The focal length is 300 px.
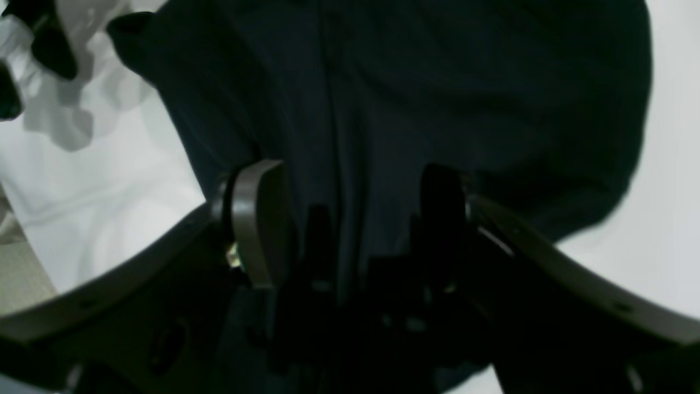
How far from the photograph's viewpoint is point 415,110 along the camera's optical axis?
212 mm

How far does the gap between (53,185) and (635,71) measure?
0.485 m

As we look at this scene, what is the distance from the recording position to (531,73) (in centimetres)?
20.7

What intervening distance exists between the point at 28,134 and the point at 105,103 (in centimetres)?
8.4

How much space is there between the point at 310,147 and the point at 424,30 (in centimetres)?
13.3

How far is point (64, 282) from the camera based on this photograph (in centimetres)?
26.5

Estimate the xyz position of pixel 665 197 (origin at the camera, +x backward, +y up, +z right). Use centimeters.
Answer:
(-22.9, 0.0, 24.4)

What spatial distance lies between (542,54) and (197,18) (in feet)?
0.845

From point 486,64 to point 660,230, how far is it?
188mm

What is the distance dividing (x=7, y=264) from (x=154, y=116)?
52.37 inches

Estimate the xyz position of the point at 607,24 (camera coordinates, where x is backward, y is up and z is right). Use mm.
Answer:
(-216, 127, 188)

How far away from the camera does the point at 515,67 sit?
209mm

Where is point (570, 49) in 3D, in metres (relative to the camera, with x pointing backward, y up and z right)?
(-0.207, 0.103, 0.153)

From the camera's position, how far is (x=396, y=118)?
212mm

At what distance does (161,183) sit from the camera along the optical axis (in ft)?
0.857

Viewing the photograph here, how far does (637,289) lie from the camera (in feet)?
0.753

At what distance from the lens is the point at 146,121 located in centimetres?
26.5

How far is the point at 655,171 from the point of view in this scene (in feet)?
0.755
